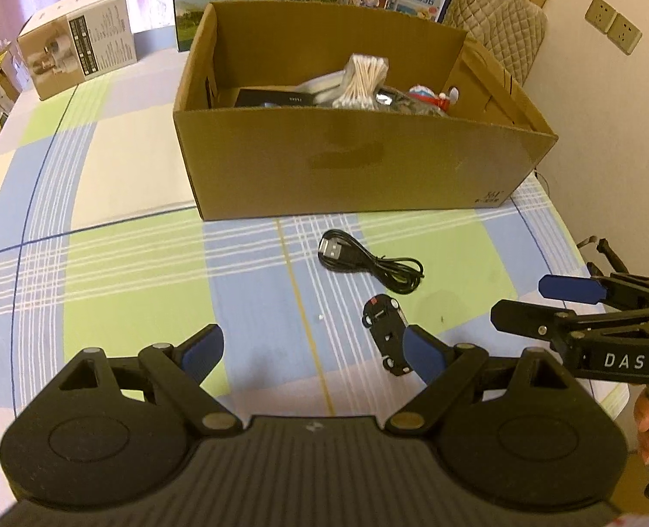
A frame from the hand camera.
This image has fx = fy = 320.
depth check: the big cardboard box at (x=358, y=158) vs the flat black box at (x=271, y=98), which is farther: The flat black box.
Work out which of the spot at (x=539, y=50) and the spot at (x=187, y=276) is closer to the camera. The spot at (x=187, y=276).
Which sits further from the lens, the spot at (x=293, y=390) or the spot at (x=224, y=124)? The spot at (x=293, y=390).
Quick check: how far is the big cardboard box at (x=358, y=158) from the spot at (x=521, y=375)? 19.7 cm.
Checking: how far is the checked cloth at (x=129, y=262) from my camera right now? 25.0 cm.
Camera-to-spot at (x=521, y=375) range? 7.2 cm.
